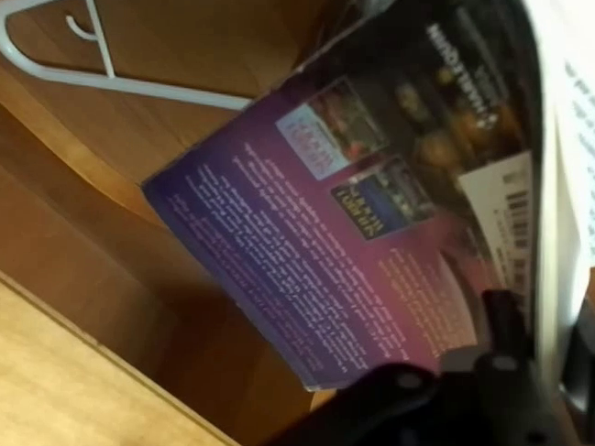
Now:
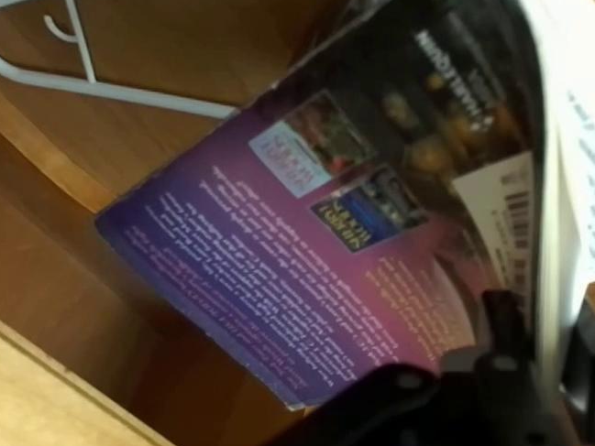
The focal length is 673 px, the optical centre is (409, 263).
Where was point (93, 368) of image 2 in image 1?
[120, 343]
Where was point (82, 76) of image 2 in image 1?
[102, 72]
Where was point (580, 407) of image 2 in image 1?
on the gripper
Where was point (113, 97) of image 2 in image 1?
[132, 91]
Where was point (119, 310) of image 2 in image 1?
[140, 294]
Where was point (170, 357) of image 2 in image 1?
[189, 338]
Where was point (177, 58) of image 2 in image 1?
[190, 53]
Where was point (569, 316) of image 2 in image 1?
on the gripper
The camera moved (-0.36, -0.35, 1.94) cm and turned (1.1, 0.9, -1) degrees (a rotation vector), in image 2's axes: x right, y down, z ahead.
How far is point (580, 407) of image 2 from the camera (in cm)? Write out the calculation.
Same point in image 1: it moves with the camera, so can't triangulate
Depth ≈ 14.1 cm
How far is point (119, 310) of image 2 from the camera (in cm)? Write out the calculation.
Same point in image 1: (140, 294)
Lens distortion: small
Corrected for the turn = (140, 294) rotated by (-1.1, -0.9, 1) degrees = (127, 302)
Disparity in x = 127 - 119 = 8 px, too small to triangulate
Depth ≈ 42.5 cm
